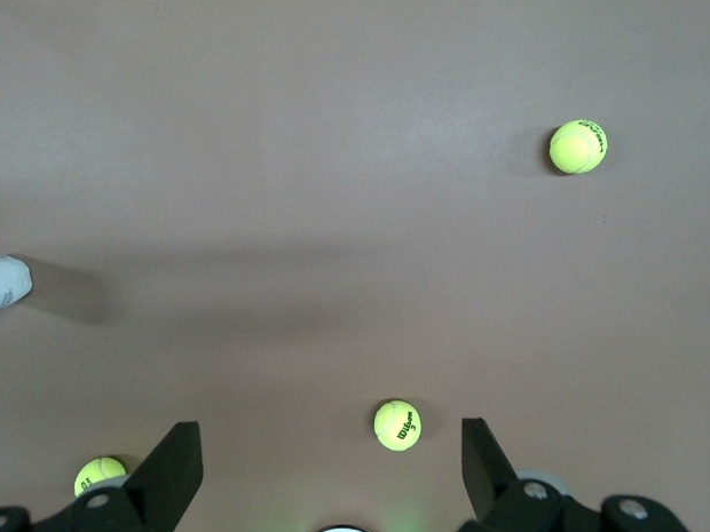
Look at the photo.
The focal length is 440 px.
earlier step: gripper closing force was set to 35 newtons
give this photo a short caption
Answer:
tennis balls on a plain grey surface
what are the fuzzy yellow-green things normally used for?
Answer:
playing tennis
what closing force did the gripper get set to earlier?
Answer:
it was set to 35 newtons.
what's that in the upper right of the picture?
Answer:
it's a yellow-green tennis ball.
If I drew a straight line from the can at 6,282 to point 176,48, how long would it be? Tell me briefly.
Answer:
15.2 inches or so.
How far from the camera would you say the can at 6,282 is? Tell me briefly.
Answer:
About 23.3 inches from the camera.
